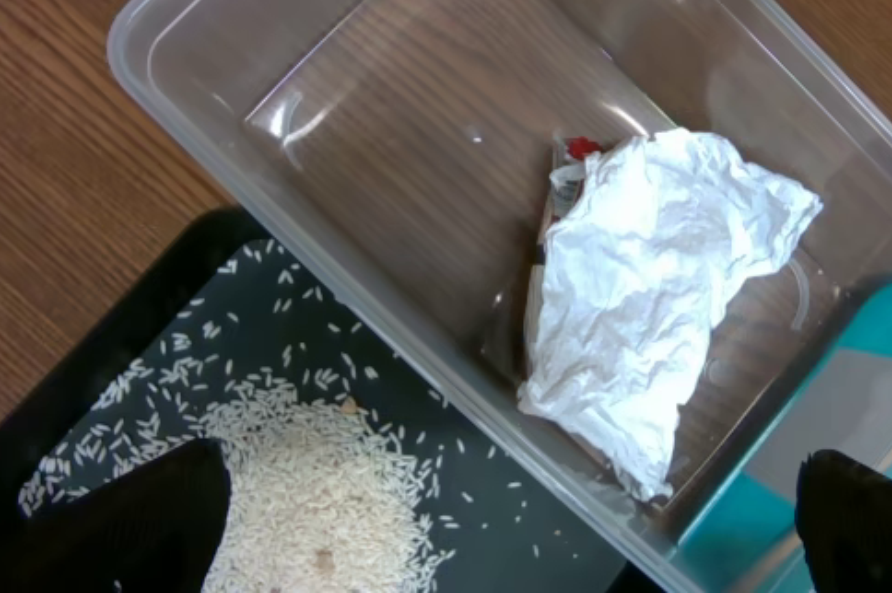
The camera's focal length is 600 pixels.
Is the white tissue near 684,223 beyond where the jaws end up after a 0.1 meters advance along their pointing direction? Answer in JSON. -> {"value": true}
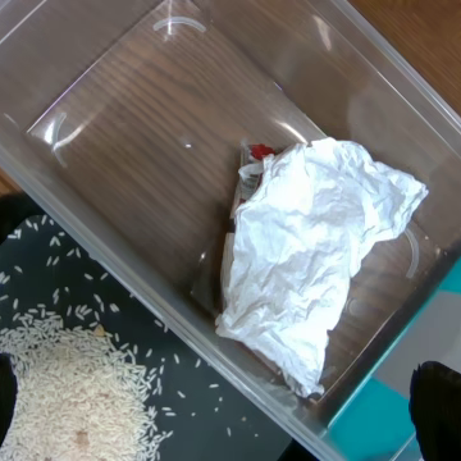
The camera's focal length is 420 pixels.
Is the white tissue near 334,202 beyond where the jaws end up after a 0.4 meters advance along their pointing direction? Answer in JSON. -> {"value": false}
